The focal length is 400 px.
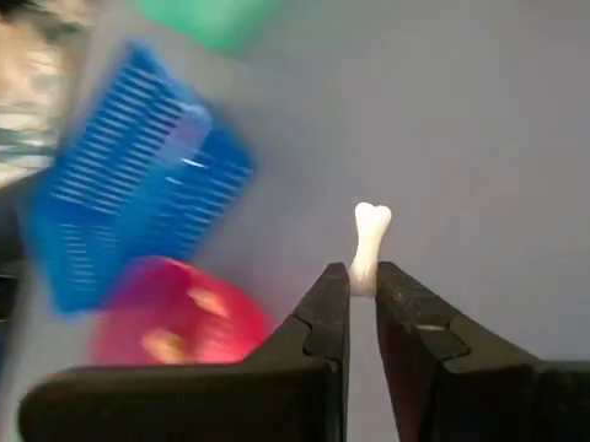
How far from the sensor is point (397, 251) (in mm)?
184

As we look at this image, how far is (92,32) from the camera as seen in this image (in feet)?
1.503

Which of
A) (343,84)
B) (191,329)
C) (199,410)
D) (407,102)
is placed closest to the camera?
(199,410)

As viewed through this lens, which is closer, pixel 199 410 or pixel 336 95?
pixel 199 410

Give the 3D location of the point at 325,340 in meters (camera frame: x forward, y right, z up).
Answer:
(0.064, 0.005, -0.019)

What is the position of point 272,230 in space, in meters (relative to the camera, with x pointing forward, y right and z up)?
(0.233, -0.013, -0.005)

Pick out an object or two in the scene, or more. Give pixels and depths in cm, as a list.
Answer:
- white bone [370,241]: 10.2 cm

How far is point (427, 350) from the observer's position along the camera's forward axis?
64mm

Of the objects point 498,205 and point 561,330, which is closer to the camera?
point 561,330

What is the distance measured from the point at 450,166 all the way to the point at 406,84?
0.053 meters

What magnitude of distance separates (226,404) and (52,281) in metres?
0.256

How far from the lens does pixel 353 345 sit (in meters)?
0.187

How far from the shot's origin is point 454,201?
17.3 centimetres

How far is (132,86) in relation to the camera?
0.269 metres

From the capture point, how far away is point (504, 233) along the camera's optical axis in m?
0.158

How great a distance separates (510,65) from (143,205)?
0.857 feet

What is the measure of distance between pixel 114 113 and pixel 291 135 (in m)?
0.126

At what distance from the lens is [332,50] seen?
237mm
